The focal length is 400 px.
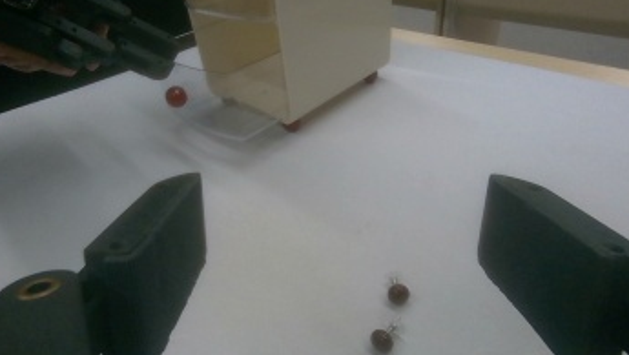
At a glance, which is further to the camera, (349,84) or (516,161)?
(349,84)

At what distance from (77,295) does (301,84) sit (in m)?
0.294

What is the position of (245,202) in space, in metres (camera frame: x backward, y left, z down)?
(-0.288, 0.050, 0.018)

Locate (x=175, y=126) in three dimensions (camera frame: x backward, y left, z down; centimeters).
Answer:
(-38.9, 13.8, -5.1)

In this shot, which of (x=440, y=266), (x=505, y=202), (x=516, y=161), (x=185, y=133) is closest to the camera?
(x=505, y=202)

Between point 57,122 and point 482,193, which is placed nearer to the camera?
point 482,193

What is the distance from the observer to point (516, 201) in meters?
0.086

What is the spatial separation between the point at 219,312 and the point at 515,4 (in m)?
1.444

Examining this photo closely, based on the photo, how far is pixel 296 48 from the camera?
31.5 cm

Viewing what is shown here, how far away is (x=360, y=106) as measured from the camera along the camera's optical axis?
0.390 meters

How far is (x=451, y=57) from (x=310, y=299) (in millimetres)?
365

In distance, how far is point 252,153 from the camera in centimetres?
34.0

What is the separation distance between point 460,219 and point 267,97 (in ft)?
0.613

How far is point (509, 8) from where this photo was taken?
4.302 feet

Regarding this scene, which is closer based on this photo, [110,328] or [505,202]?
[110,328]

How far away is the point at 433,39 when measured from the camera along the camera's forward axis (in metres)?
0.567

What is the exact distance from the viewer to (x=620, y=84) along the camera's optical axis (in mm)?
378

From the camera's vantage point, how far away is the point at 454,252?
0.235 m

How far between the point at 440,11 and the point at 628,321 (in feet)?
5.244

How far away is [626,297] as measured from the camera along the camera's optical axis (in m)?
0.067

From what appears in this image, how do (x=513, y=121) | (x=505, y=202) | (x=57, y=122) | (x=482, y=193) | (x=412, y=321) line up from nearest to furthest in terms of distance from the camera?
(x=505, y=202) → (x=412, y=321) → (x=482, y=193) → (x=513, y=121) → (x=57, y=122)

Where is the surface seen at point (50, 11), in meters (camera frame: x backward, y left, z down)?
(-0.270, 0.186, -0.117)

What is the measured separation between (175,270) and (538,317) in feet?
0.243
